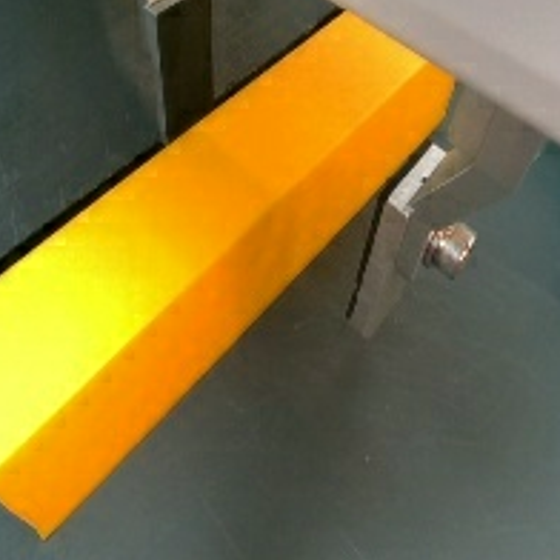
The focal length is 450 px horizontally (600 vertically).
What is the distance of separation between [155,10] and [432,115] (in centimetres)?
12.1

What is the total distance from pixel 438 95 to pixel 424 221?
0.313 ft

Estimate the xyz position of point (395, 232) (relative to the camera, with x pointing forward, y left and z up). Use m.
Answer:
(0.115, -0.029, 0.009)

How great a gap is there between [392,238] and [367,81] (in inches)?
2.29

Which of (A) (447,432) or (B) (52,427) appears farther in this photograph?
(A) (447,432)

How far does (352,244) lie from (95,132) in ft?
0.337

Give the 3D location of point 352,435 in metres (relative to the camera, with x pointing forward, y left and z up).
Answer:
(0.135, -0.022, -0.035)

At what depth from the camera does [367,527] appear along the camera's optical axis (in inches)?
4.83

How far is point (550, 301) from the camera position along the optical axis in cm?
16.2

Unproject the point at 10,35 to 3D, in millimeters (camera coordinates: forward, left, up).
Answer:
(148, 94, 64)

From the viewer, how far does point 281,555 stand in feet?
0.386

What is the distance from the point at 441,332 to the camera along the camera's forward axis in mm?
154

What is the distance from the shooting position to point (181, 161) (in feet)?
0.439

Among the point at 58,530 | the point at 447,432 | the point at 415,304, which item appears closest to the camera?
the point at 58,530

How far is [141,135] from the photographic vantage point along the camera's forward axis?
177 mm

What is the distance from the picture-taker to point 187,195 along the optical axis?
0.418ft

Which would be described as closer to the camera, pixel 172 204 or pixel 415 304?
pixel 172 204

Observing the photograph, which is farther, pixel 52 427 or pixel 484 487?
pixel 484 487

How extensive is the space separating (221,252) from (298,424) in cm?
4.7

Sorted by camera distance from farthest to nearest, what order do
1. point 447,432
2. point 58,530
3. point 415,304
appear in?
1. point 415,304
2. point 447,432
3. point 58,530

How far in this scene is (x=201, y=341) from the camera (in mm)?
131

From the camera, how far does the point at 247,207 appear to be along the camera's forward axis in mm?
126

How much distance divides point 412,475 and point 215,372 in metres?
0.063
